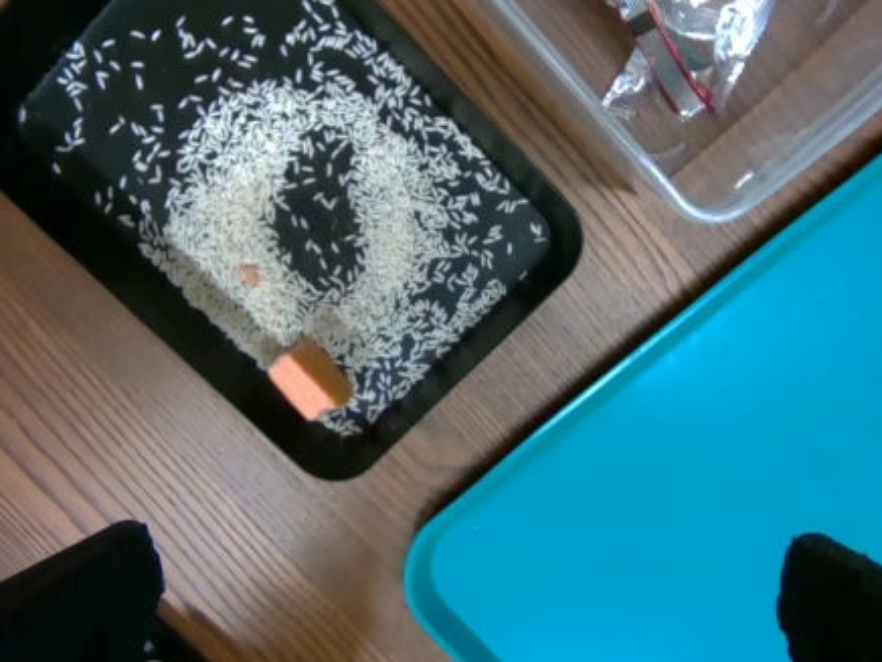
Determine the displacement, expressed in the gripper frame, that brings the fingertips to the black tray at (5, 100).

Move 0.234 m to the left, 0.030 m up and 0.271 m forward.

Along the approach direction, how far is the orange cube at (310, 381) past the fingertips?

0.207 m.

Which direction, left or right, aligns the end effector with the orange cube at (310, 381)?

Left, judging by the image.

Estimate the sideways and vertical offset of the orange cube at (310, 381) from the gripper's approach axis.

To center the orange cube at (310, 381) on the tool axis, the gripper moves 0.079 m to the left and 0.094 m down.

